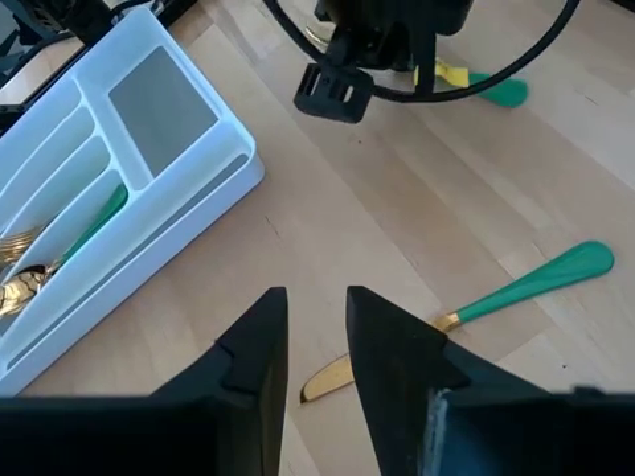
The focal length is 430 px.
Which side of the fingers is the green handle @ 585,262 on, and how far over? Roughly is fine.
right by 19 centimeters
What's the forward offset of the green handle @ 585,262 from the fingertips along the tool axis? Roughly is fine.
16 centimeters
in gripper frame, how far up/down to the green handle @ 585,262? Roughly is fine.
down by 6 centimeters
